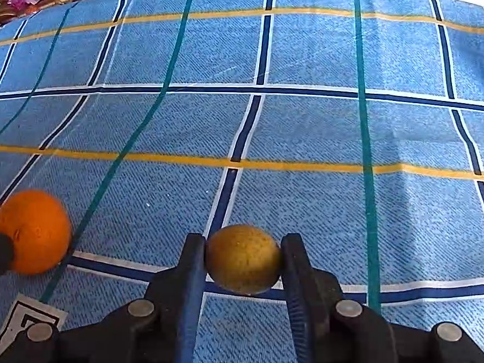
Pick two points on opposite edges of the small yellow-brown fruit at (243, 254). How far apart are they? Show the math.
Physical size ≈ 2.4 cm
Edge pixels: (243, 224), (243, 294)
Apparent size = 294 - 224 = 70 px
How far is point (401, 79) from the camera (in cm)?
24.0
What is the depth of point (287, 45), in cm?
26.5
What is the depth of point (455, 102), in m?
0.225
